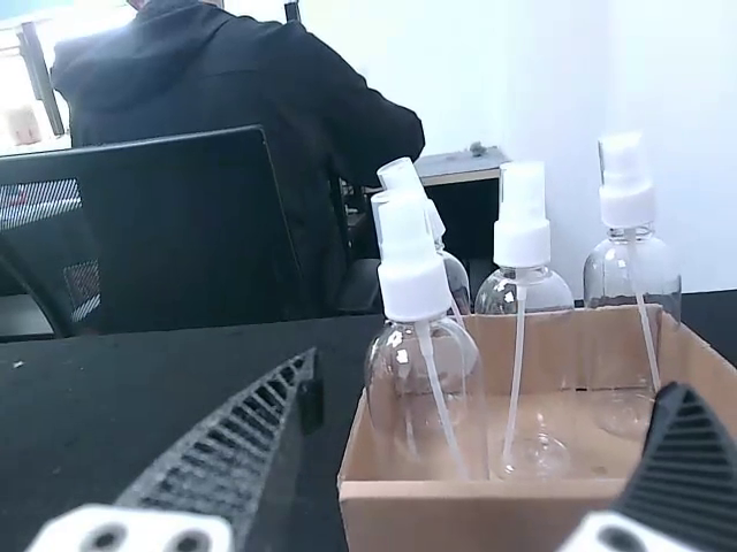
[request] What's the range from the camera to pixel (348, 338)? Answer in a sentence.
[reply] The range from the camera to pixel (348, 338) is 373 mm.
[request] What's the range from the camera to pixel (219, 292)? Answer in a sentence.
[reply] The range from the camera to pixel (219, 292) is 699 mm.
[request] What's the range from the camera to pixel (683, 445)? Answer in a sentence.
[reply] The range from the camera to pixel (683, 445) is 88 mm.
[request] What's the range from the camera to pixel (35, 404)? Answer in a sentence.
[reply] The range from the camera to pixel (35, 404) is 357 mm.
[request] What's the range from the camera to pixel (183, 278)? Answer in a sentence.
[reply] The range from the camera to pixel (183, 278) is 690 mm.
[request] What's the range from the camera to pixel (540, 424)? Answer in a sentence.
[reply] The range from the camera to pixel (540, 424) is 275 mm.
